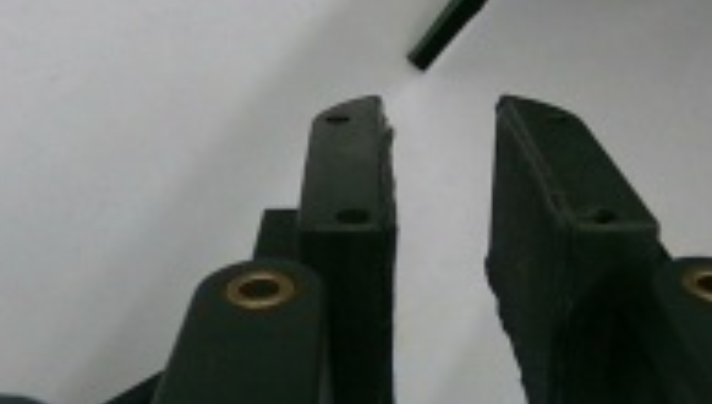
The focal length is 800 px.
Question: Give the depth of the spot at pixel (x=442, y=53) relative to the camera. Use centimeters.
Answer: It's roughly 19.0 centimeters from the lens.

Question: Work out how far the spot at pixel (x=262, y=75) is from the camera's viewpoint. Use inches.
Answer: Depth: 7.1 inches.

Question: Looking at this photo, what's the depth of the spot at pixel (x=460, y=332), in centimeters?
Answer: 15.7 centimeters or so.

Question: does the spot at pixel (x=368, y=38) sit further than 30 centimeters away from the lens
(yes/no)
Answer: No

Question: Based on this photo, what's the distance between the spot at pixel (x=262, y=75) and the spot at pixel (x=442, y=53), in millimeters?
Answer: They're about 43 millimeters apart.

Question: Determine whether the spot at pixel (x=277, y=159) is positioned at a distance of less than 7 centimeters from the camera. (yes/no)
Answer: No

